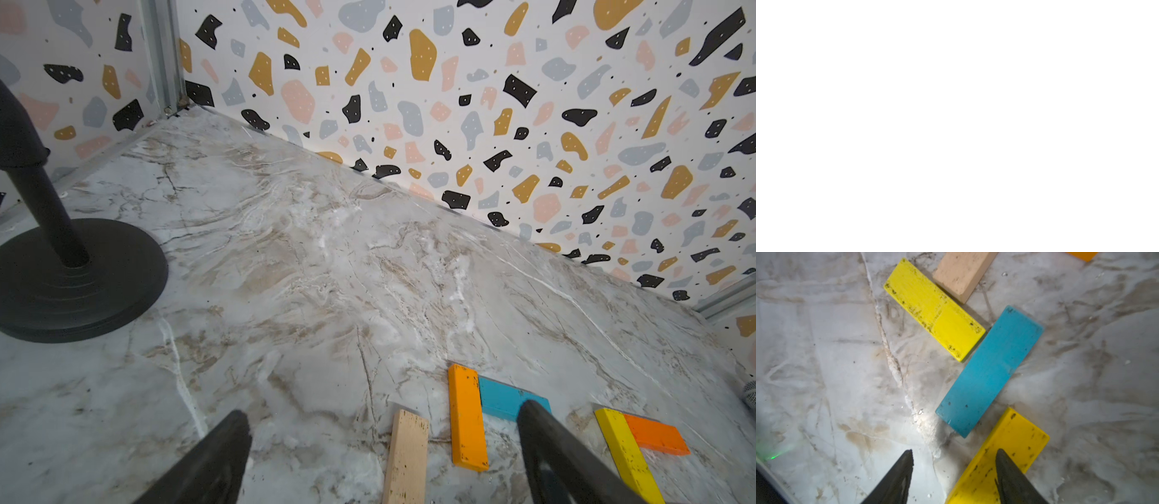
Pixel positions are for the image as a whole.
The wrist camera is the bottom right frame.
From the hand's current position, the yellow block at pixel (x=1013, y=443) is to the right.
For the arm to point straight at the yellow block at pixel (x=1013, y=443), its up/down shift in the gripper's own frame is 0.6cm up.
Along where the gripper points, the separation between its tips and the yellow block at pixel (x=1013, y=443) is 0.6cm.
